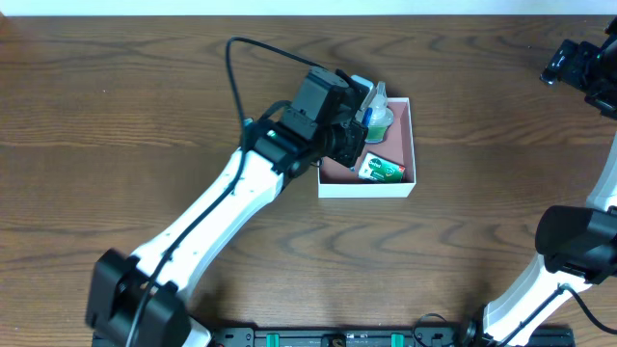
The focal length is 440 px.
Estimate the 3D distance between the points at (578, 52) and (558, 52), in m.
0.029
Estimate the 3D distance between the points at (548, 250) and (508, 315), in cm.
16.0
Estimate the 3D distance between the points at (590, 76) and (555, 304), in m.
0.312
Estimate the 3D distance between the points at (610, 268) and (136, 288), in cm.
53.4
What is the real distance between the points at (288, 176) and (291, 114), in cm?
8.3
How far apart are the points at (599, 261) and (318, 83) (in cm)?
38.5
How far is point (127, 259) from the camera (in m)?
0.422
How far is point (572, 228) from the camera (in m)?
0.472
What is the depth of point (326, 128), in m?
0.625
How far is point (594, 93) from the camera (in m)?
0.620
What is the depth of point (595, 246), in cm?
46.8
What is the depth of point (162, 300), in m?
0.405
